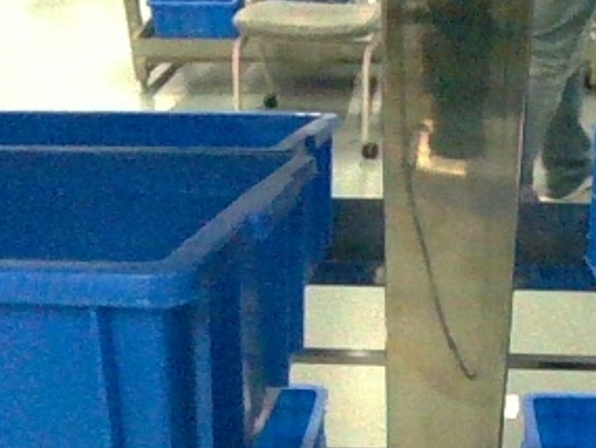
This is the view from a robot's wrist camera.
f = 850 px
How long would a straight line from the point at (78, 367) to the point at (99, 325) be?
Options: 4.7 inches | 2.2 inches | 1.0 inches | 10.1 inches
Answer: 1.0 inches
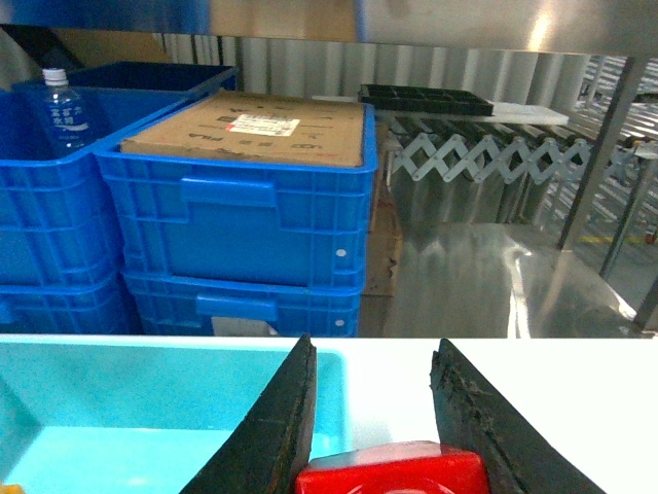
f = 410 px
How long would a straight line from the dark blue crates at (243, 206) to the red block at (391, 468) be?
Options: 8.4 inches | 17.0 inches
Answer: 17.0 inches
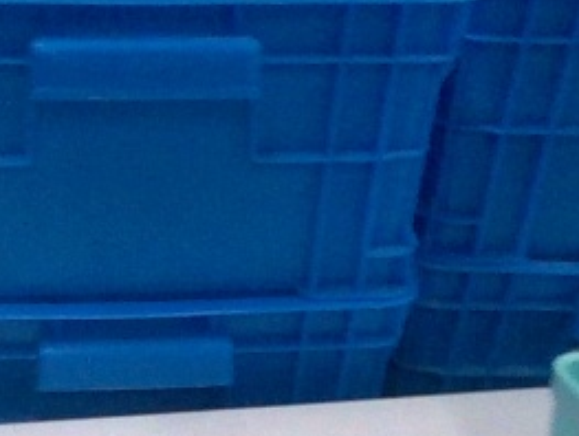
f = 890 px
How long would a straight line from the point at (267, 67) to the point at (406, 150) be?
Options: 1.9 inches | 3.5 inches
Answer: 3.5 inches
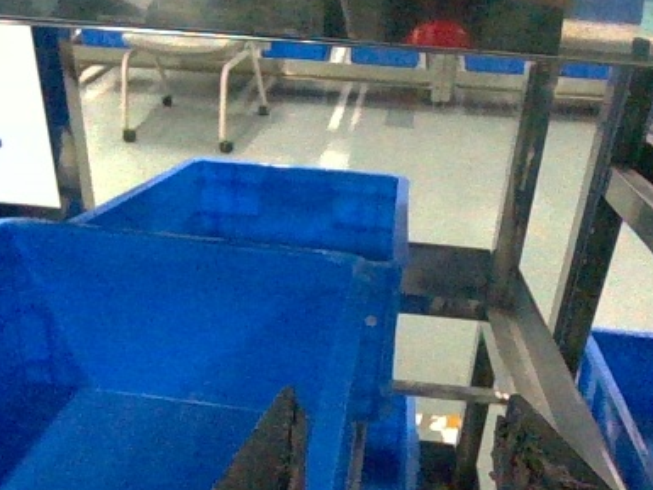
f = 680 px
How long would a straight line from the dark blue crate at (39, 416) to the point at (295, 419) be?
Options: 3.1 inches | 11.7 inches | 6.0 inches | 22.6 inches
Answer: 22.6 inches
